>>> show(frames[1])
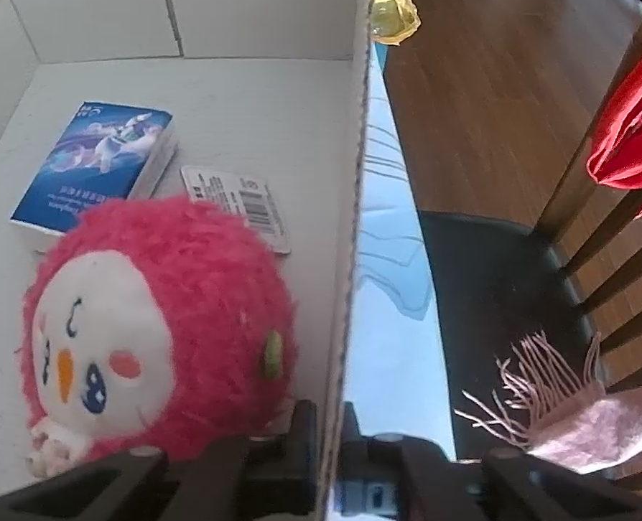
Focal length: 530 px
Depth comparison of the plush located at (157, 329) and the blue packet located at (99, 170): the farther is the blue packet.
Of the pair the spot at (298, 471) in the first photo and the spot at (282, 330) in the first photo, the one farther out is the spot at (282, 330) in the first photo.
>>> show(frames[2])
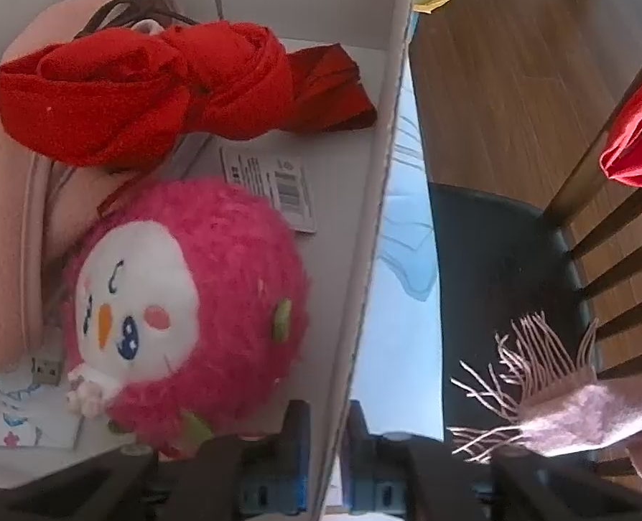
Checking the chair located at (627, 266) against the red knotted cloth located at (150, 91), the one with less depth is the red knotted cloth.
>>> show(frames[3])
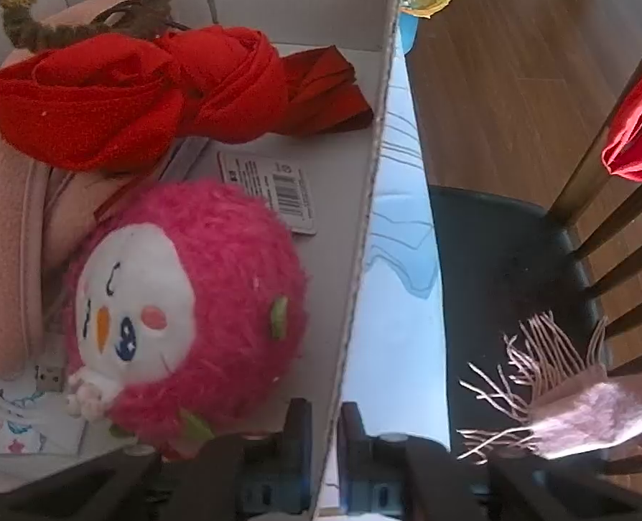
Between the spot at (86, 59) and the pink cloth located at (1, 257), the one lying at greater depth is the pink cloth located at (1, 257).
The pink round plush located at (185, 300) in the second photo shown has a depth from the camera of 6.0 inches.
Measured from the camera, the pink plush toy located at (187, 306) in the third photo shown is 6.0 inches away.
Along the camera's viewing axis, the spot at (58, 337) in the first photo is 5.5 inches out.
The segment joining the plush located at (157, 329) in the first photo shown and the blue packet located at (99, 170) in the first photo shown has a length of 4.8 inches.
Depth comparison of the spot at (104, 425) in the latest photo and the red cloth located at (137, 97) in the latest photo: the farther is the spot at (104, 425) in the latest photo.
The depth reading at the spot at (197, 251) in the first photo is 5.5 inches.
